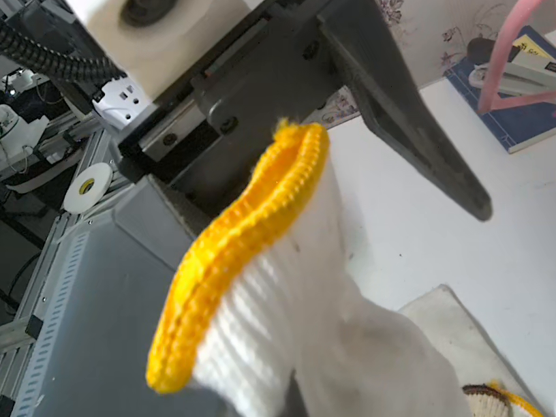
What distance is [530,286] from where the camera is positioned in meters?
0.472

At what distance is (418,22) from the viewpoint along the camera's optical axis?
708mm

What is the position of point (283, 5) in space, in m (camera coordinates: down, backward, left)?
(-0.077, -0.179, -0.002)

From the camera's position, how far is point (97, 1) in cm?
9.7

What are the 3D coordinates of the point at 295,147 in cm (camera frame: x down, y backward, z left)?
(-1.3, -10.1, -0.4)

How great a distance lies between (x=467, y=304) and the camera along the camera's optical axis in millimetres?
489

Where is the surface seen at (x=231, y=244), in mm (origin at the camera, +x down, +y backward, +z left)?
(6, -87, 9)

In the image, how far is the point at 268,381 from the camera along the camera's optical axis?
0.081m

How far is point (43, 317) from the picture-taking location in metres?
0.779

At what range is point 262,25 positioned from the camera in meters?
0.167

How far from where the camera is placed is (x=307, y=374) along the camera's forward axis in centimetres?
9.3

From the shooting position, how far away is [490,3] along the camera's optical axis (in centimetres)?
69.4
